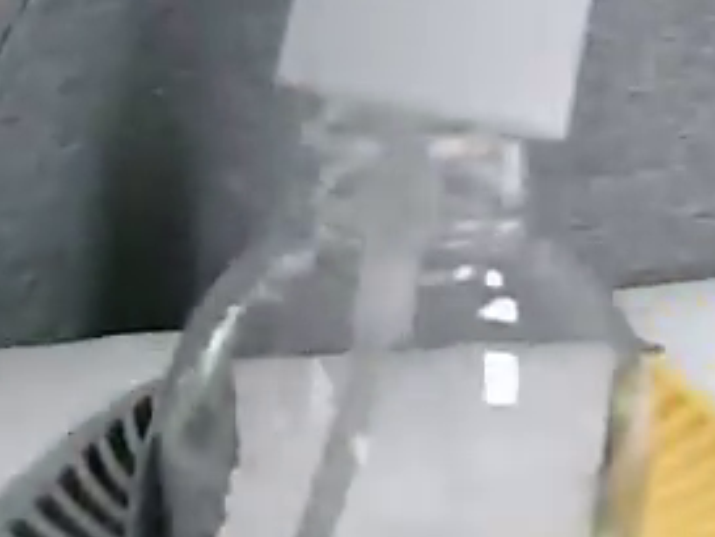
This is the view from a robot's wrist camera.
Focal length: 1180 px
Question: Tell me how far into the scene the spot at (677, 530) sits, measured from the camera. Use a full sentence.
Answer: The camera sees the spot at (677, 530) at a depth of 96mm.

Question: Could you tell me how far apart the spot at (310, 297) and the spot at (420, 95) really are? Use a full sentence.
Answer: Between the spot at (310, 297) and the spot at (420, 95), the distance is 20mm.

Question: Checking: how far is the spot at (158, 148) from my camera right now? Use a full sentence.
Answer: The spot at (158, 148) sits 299mm from the camera.

